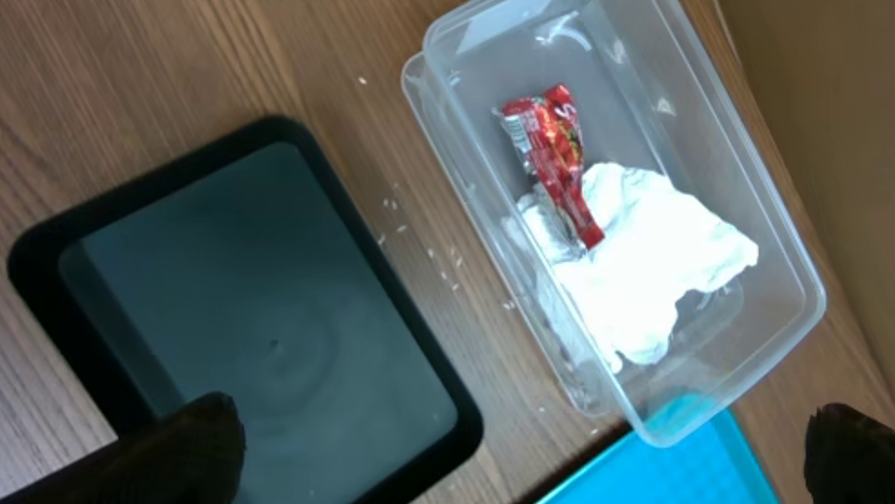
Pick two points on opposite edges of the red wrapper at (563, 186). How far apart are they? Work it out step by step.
Physical span ≈ 12.5 cm
Edges: (533, 97), (584, 245)
Span in the image = √((584 - 533)² + (245 - 97)²) = 157 px
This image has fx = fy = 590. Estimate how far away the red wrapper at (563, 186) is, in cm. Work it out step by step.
Distance from the camera = focal length × physical span / span in the image = 590 × 12.5 / 157 = 47.0 cm
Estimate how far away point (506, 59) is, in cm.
48.4
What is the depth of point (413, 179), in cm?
45.5
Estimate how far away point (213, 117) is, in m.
0.411
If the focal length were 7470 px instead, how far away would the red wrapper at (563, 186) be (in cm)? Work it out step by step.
Distance from the camera = focal length × physical span / span in the image = 7470 × 12.5 / 157 = 594.7 cm
